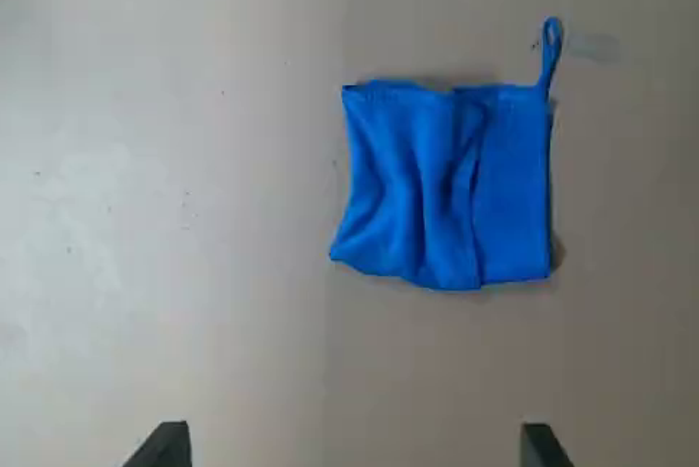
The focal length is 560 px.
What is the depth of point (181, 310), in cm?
44.8
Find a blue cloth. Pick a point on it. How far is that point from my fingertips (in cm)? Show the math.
Where the fingertips would meet: pixel (359, 428), depth: about 15.6 cm
Blue cloth: pixel (448, 207), depth: about 40.6 cm
Forward = object depth - fingertip depth = 40.6 - 15.6 = 25.0 cm
Right of the fingertips: about 5.0 cm
Down from the fingertips: about -7.3 cm
Total distance = sqrt(forward^2 + right^2 + down^2) = sqrt(25.0^2 + 5.0^2 + (-7.3)^2) = 26.5 cm
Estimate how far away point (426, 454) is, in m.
0.47
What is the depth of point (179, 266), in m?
0.44
